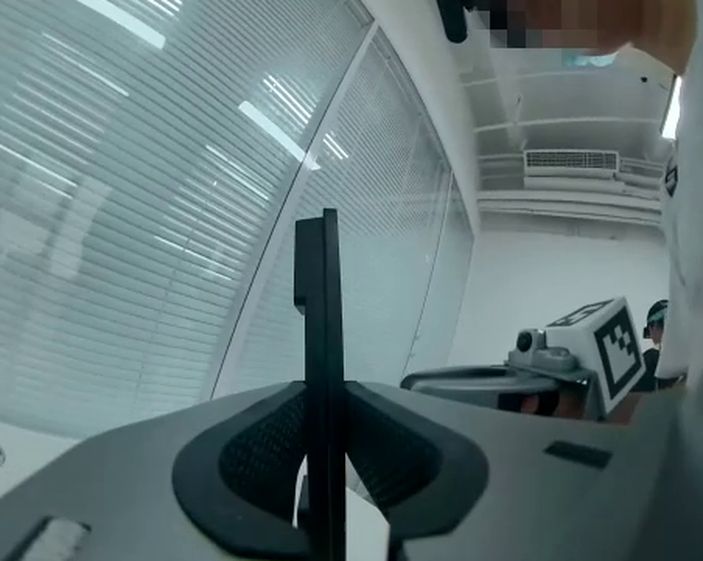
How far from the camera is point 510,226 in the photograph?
93.65 inches

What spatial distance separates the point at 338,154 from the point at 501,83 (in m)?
2.071

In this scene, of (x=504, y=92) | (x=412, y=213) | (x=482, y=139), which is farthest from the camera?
(x=482, y=139)

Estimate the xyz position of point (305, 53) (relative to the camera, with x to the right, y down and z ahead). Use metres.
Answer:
(-0.109, -0.648, 0.493)

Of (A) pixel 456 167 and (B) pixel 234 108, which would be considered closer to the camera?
(B) pixel 234 108

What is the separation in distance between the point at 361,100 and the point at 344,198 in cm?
39.3

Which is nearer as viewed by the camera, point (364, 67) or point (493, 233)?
point (364, 67)

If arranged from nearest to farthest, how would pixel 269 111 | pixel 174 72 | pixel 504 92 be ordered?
pixel 174 72 < pixel 269 111 < pixel 504 92

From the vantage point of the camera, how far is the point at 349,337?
2.763 ft

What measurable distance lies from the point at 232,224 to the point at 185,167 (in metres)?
0.151

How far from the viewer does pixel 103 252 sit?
10.22 inches

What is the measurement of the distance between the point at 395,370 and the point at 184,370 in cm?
103.1

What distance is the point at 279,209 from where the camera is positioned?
1.754 ft

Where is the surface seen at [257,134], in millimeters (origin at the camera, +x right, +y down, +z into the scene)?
(-207, -336, 450)

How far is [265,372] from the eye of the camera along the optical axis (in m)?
0.577

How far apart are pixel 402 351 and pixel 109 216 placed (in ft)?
4.144

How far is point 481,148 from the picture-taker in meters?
2.296

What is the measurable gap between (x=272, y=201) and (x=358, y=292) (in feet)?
1.491

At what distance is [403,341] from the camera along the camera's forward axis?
3.993 feet

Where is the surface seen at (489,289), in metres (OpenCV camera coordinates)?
(1.379, 0.101, 2.229)

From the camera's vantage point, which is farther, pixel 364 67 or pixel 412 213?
pixel 412 213

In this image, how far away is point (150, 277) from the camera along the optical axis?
0.333 meters

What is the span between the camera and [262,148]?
467mm
